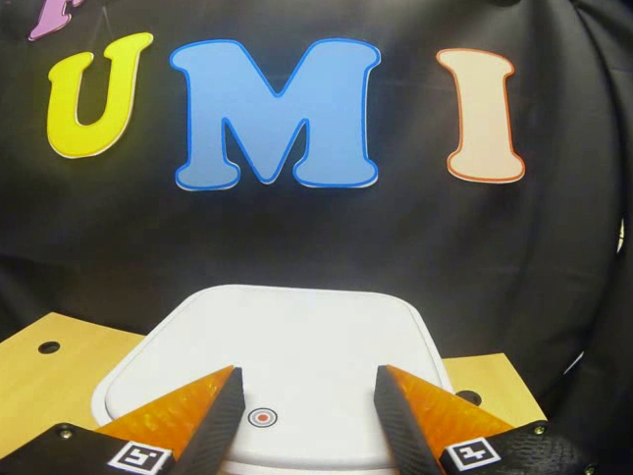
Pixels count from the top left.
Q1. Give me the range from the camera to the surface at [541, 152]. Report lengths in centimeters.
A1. Roughly 46.5 centimeters.

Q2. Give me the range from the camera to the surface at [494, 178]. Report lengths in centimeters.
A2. Roughly 48.0 centimeters.

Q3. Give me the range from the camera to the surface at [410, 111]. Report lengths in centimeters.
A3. Roughly 45.5 centimeters.

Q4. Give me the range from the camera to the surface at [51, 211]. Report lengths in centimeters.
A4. Roughly 47.5 centimeters.

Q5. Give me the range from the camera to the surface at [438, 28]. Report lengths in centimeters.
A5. Roughly 41.4 centimeters.

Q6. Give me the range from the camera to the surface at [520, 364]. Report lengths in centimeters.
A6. Roughly 55.6 centimeters.

